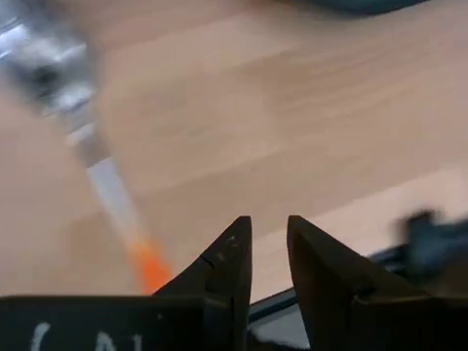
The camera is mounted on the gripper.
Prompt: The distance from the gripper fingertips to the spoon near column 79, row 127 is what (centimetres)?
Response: 10.5 cm

